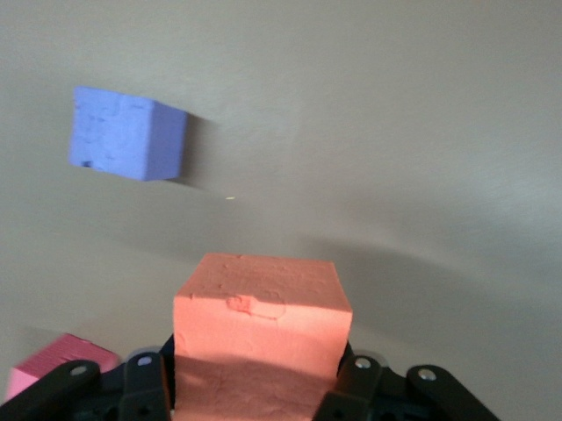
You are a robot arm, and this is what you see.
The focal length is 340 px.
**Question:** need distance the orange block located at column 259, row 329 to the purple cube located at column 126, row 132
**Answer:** 18.8 centimetres

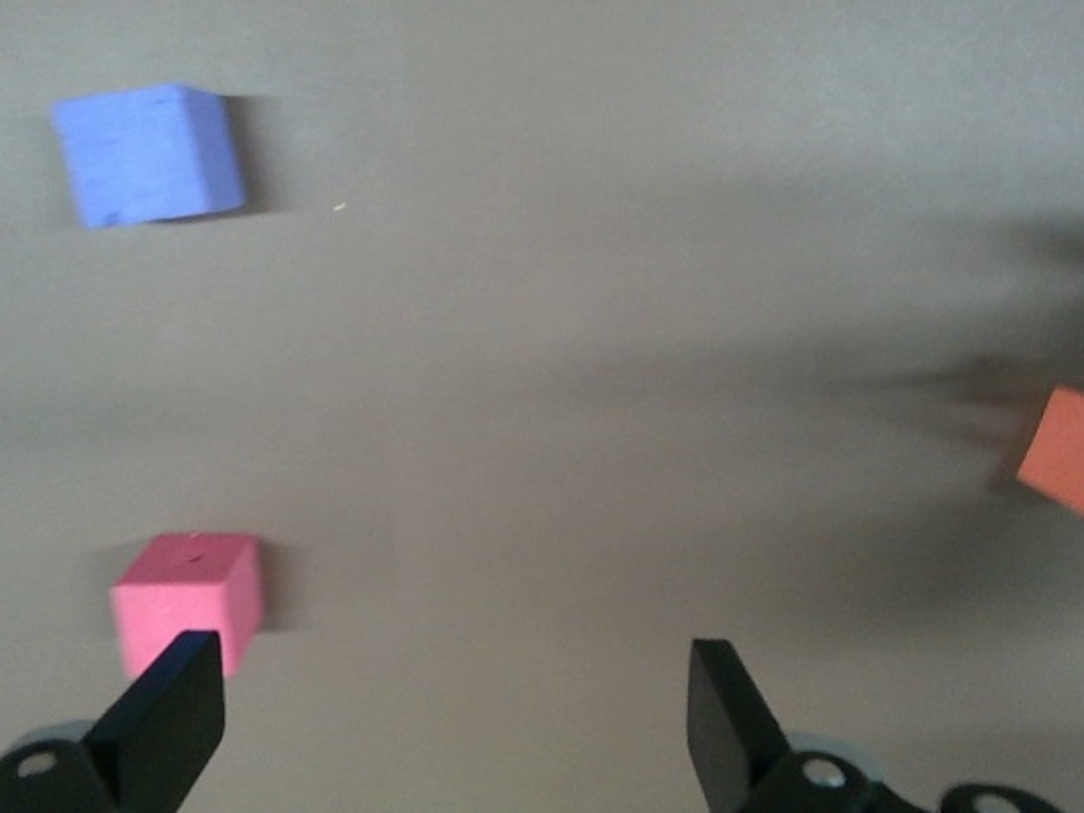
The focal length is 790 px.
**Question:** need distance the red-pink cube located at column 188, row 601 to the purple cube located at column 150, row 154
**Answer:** 23.6 centimetres

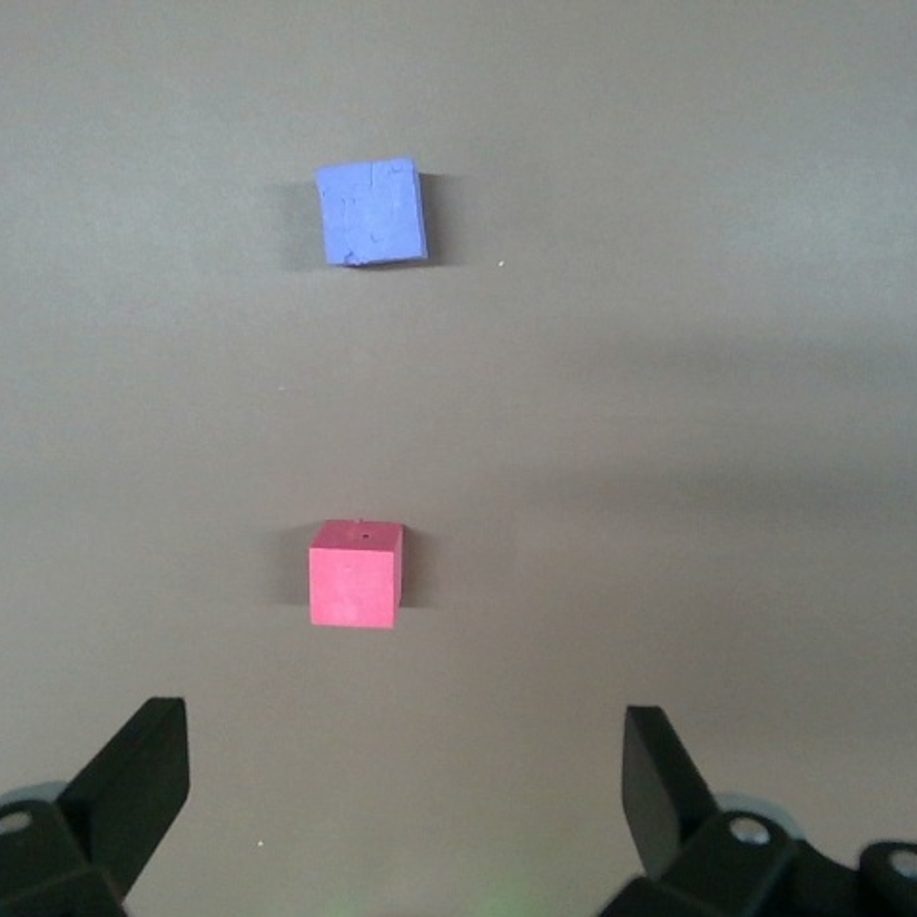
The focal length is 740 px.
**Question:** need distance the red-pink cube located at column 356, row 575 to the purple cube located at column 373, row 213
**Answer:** 24.3 centimetres

